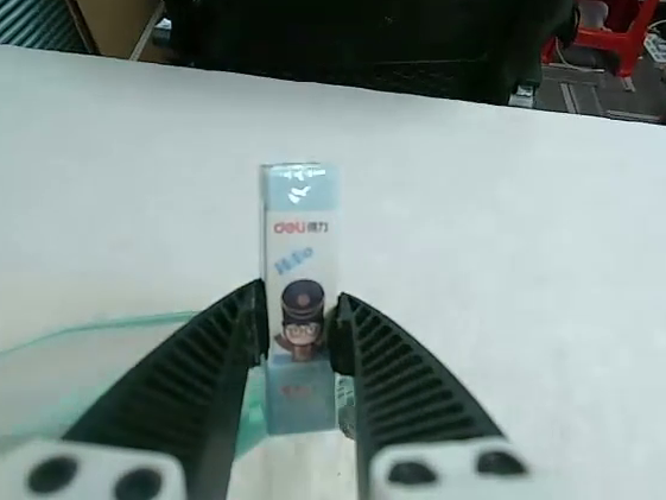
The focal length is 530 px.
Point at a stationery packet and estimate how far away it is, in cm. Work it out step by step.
Position in the image: (298, 239)
Opposite edges: (267, 298), (335, 298)
Size in pixels = 335 - 267 = 68 px
Physical size ≈ 1.7 cm
Depth = focal length × physical size / size in pixels = 530 × 1.7 / 68 = 13.2 cm
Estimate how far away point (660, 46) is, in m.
1.661
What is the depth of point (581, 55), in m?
1.682
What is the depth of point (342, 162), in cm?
41.7
